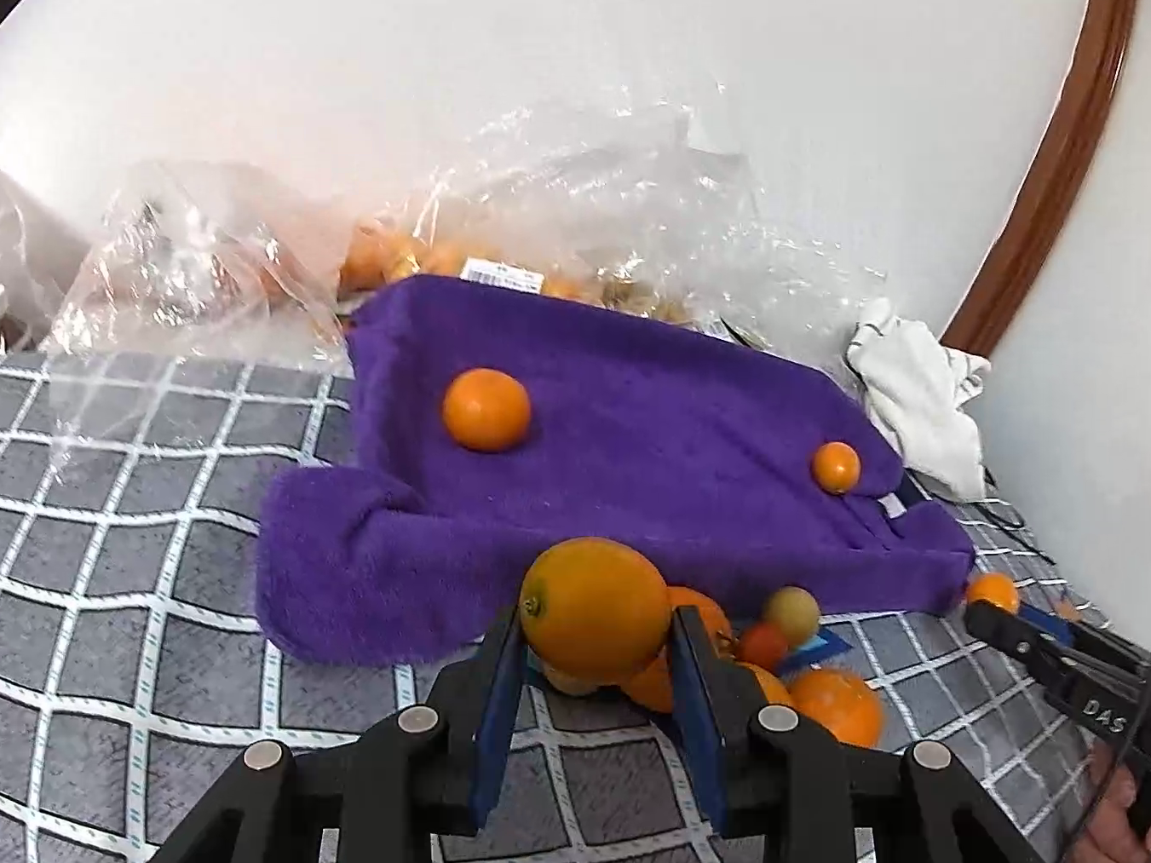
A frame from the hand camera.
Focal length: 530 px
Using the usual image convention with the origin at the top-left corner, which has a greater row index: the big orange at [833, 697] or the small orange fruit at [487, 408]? the big orange
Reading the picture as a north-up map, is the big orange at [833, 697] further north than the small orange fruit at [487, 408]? no
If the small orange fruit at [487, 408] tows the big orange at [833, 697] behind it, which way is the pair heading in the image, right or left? left
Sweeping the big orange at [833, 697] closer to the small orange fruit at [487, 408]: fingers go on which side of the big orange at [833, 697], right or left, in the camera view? right
